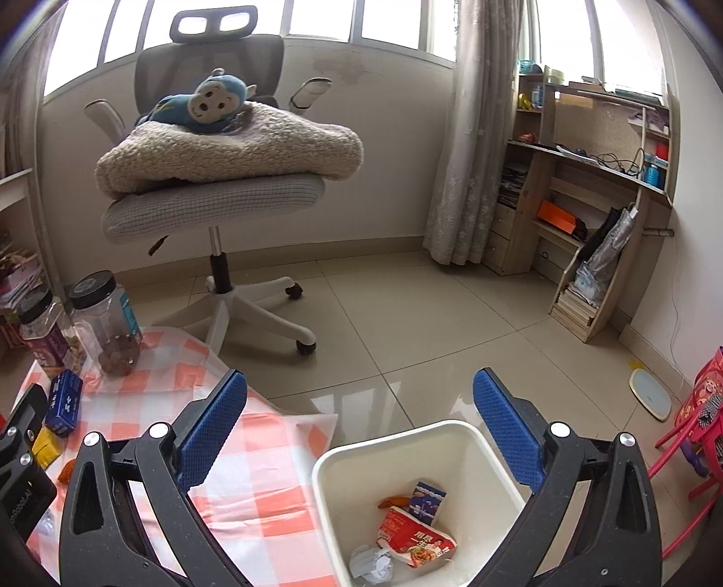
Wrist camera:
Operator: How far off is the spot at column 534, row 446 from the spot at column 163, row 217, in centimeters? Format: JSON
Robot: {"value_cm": 50.7}
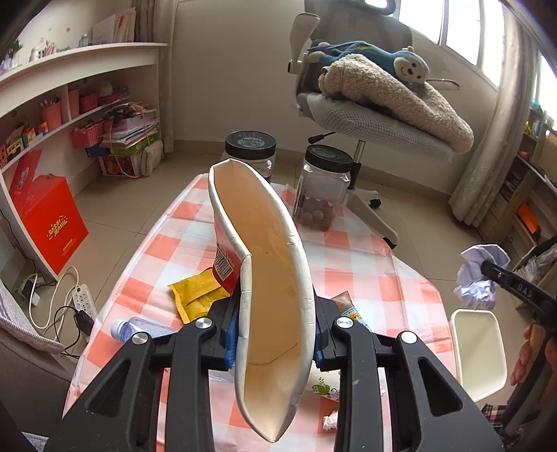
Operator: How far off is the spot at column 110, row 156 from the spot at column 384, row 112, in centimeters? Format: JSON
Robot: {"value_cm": 133.8}
